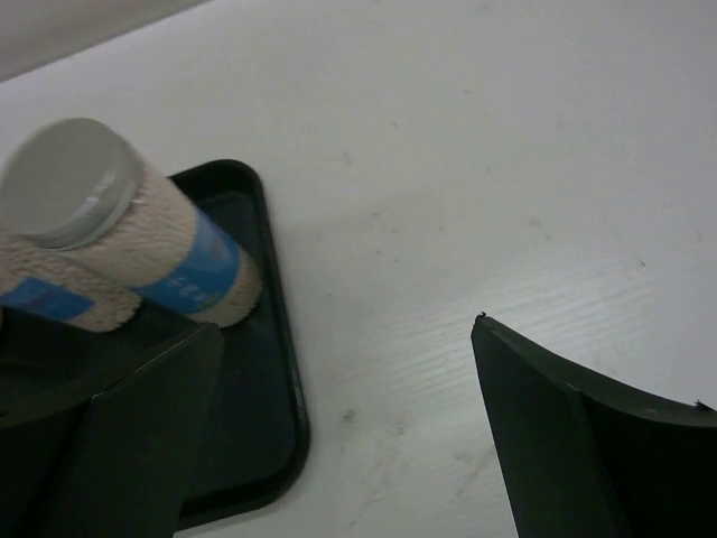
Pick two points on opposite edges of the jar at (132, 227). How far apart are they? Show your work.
Physical span: about 15.5 cm
Endpoints: (19, 149), (250, 309)
Apparent span = sqrt((250 - 19)^2 + (309 - 149)^2) = 281 px
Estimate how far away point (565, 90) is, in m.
0.329
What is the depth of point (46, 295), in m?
0.258
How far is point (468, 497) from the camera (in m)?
0.244
